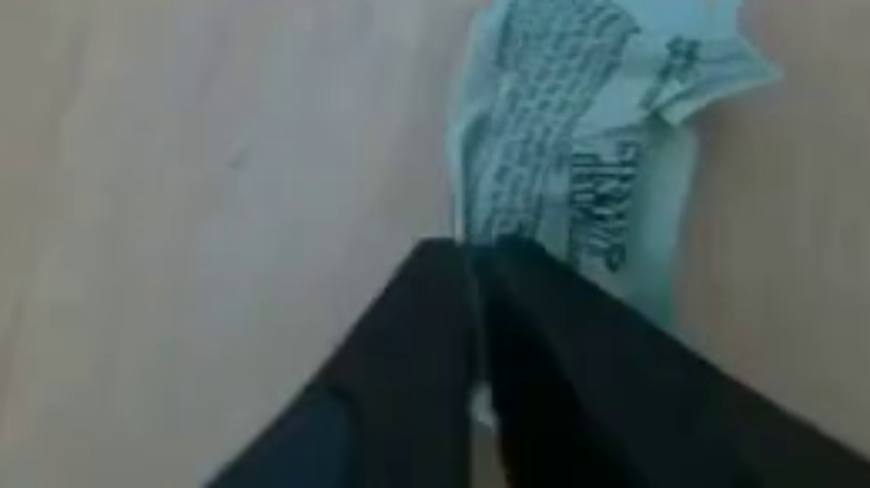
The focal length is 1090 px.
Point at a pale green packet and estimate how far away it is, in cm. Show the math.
Position in the image: (607, 41)
Opposite edges: (467, 54), (695, 151)
Apparent span = sqrt((695 - 467)**2 + (151 - 54)**2) = 248 px
Physical span ~ 2.5 cm
Distance = focal length * physical span / apparent span = 1090 * 2.5 / 248 = 11.0 cm
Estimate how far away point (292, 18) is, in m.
0.12
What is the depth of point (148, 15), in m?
0.12
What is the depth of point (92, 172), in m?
0.12
